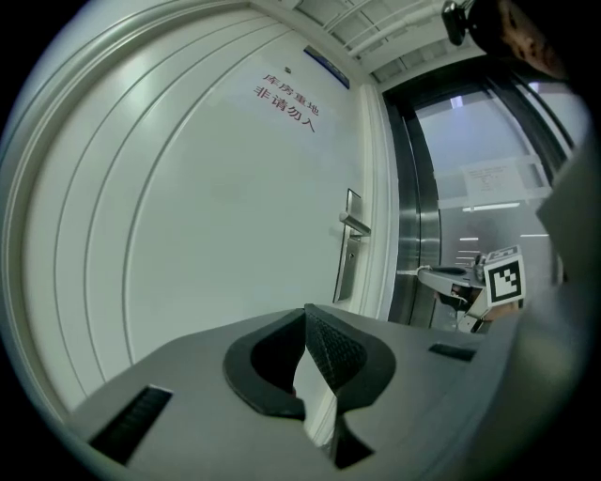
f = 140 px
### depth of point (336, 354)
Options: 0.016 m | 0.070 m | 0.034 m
0.070 m

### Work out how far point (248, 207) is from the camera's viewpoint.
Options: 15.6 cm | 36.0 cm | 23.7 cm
23.7 cm

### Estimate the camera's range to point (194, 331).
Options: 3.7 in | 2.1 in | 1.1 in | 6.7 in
6.7 in

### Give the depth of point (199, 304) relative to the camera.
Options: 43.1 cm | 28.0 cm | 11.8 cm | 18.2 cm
18.2 cm

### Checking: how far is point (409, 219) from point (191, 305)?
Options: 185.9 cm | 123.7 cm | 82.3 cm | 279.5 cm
82.3 cm

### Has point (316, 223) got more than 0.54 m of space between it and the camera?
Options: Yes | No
No

